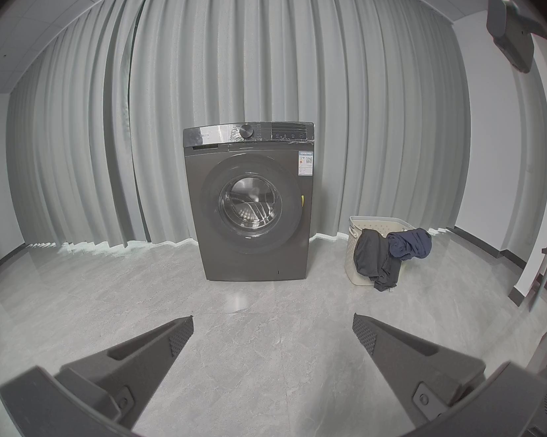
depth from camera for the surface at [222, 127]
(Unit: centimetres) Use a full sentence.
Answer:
Measured from the camera, the surface at [222, 127] is 69.1cm away.
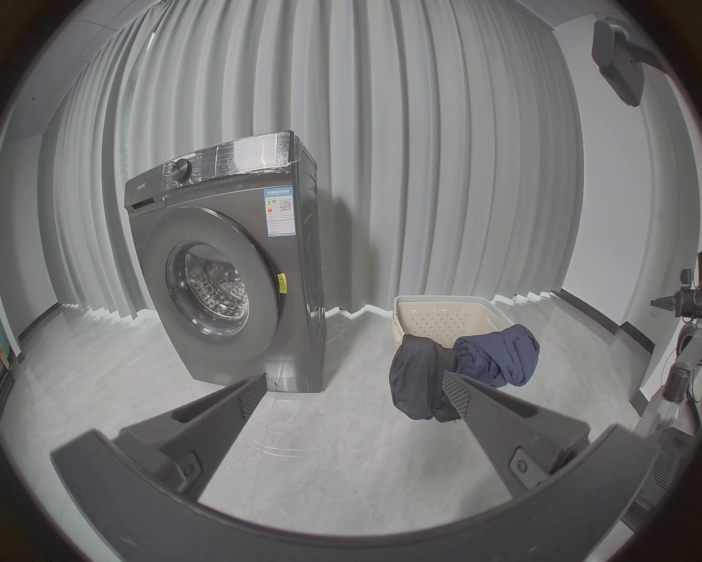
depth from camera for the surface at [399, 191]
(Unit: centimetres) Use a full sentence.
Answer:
Measured from the camera, the surface at [399, 191] is 90.1cm away.
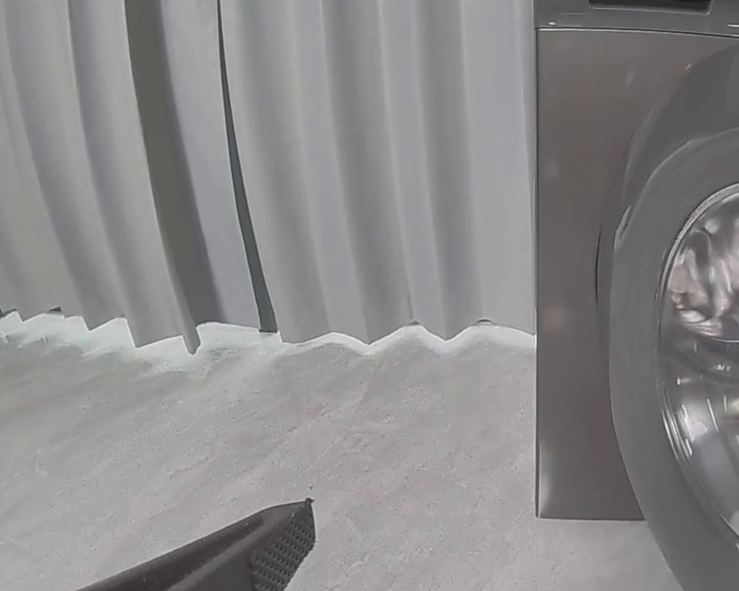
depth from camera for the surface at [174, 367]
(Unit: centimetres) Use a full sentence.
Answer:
Measured from the camera, the surface at [174, 367] is 135.5cm away.
